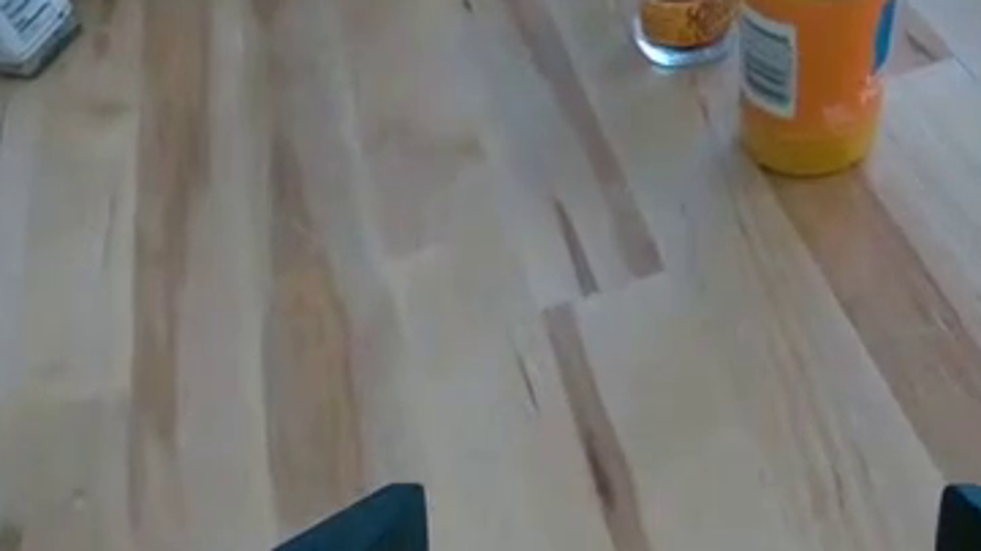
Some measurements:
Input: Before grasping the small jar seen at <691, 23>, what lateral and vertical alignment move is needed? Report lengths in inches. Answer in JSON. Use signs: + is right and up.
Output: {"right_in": 0.8, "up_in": 2.5}
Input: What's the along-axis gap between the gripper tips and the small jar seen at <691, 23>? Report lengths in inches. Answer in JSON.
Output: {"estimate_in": 10.0}
